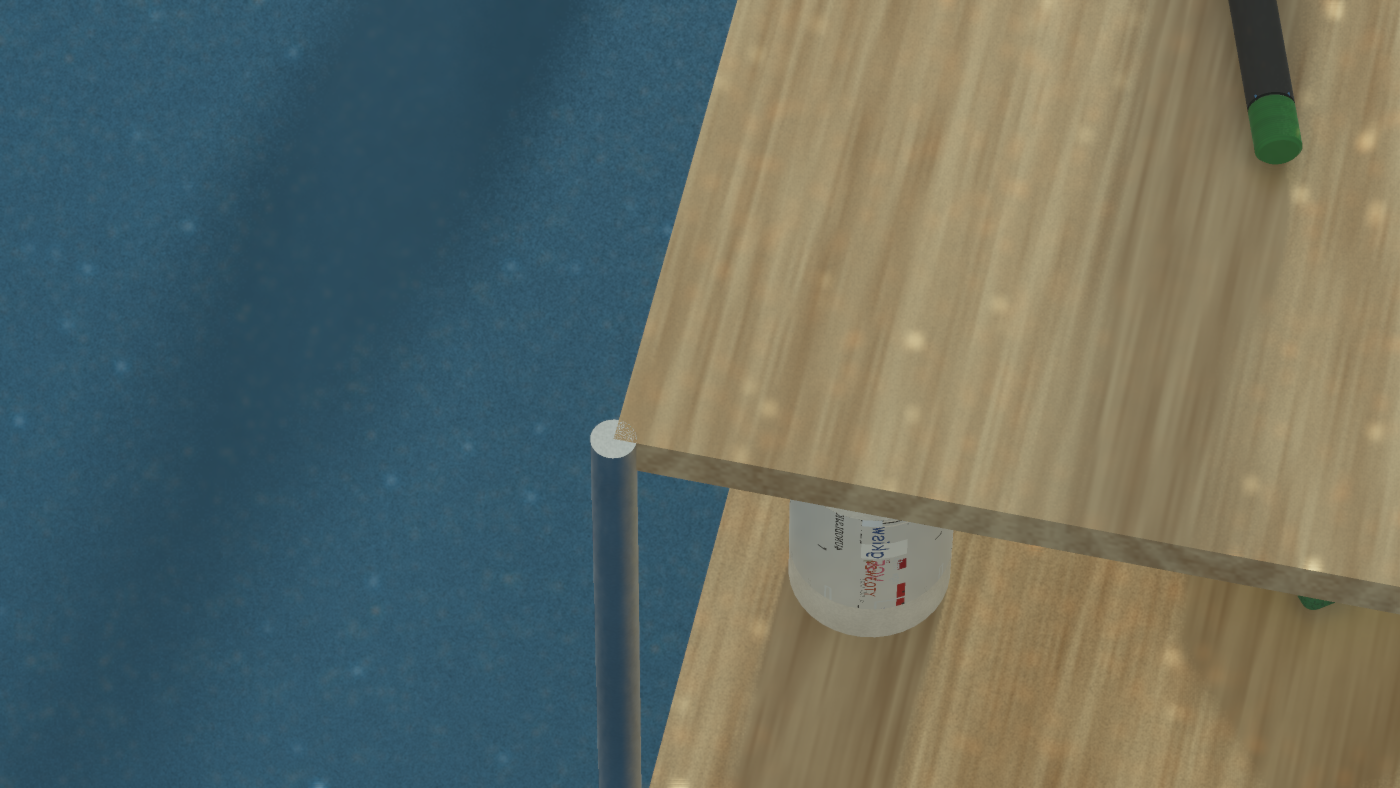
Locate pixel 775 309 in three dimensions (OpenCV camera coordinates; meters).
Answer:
(0.019, -0.021, 1.557)

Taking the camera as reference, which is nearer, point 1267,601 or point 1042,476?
point 1042,476

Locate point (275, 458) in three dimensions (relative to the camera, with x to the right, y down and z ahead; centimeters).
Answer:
(-14.3, 2.2, 208.5)

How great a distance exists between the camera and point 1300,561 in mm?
1515

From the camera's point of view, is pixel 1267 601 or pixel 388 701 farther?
pixel 388 701

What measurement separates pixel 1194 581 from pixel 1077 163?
22.9 centimetres

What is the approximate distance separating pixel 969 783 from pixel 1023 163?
0.230 meters

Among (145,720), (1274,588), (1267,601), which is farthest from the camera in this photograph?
(145,720)

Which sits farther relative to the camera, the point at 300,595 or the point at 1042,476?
the point at 300,595

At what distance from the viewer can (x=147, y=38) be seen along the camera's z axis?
218.7 cm

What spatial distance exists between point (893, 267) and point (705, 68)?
24.48 inches

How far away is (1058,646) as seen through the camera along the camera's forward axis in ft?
5.790

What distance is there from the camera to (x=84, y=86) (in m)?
2.175

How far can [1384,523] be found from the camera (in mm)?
1521

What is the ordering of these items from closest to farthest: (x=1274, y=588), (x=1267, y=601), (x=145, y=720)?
(x=1274, y=588)
(x=1267, y=601)
(x=145, y=720)

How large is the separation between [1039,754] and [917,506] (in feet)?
0.759

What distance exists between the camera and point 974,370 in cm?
154.7

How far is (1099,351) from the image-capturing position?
1.550 m

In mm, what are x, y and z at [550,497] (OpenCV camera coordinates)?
(-50, 35, 2076)

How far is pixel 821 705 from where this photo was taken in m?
1.754

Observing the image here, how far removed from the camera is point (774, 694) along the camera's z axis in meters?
1.756

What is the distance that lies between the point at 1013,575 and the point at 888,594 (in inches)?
1.88

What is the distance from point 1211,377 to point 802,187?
11.8 cm
